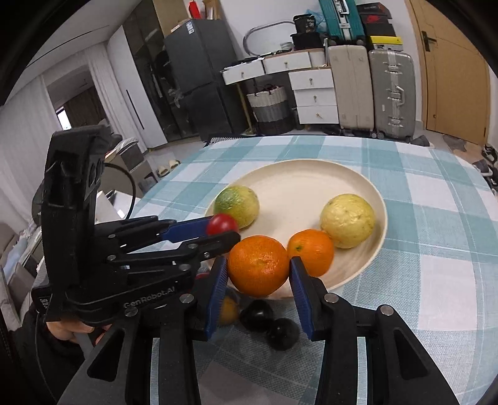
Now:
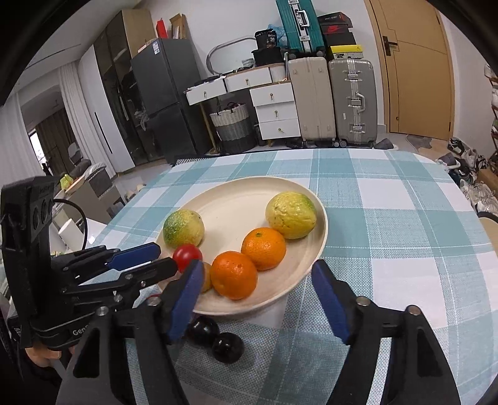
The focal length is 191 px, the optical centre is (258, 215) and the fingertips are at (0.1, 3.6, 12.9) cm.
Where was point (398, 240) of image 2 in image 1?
[444, 240]
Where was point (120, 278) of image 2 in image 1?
[181, 248]
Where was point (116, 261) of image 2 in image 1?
[173, 231]
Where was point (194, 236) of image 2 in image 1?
[249, 215]
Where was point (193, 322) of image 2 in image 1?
[249, 307]
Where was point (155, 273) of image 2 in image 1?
[219, 245]
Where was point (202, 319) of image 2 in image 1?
[257, 304]
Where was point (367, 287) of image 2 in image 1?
[416, 281]
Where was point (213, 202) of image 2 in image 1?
[265, 181]
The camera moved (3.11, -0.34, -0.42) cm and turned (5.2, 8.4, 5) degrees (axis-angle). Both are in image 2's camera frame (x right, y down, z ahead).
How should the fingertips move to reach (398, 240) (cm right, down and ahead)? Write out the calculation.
Match in image 1: (444, 240)
Lens distortion: too large to triangulate
Depth ≈ 15.5 cm
Right of the camera ≈ 14.3 cm
Down from the camera ≈ 2.5 cm
From the fingertips = (right, down, depth) - fingertips = (14.3, 2.5, 15.5) - (0.1, 3.6, 12.9) = (14.2, -1.1, 2.6) cm
Would the fingertips close on that exact spot? no
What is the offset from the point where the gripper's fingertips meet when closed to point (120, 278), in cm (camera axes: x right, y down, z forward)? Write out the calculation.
Match in image 1: (181, 248)
Lens distortion: too large to triangulate
Depth ≈ 11.4 cm
Right of the camera ≈ -10.6 cm
Down from the camera ≈ 4.9 cm
From the fingertips = (right, down, depth) - fingertips = (-10.6, 4.9, 11.4) - (0.1, 3.6, 12.9) = (-10.7, 1.3, -1.5) cm
Would the fingertips close on that exact spot? no
